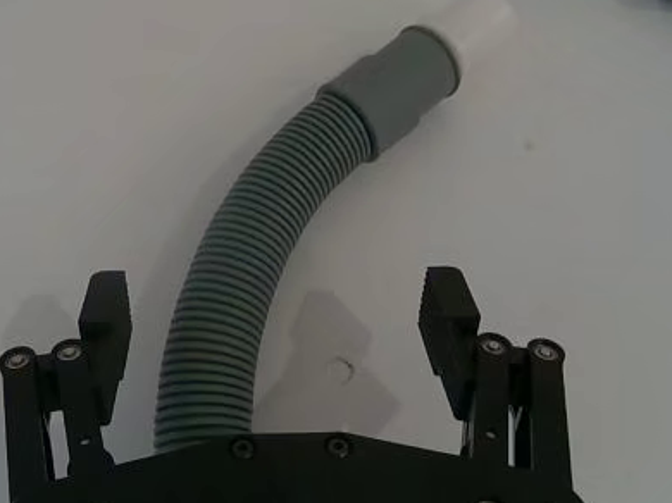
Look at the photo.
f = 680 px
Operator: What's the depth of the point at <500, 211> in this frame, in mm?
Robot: 195
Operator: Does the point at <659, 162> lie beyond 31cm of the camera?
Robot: No
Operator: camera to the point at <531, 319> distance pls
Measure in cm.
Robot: 18
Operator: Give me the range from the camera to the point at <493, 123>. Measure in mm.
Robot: 207
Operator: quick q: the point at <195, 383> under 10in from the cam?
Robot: Yes
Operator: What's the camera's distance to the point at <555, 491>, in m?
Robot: 0.12
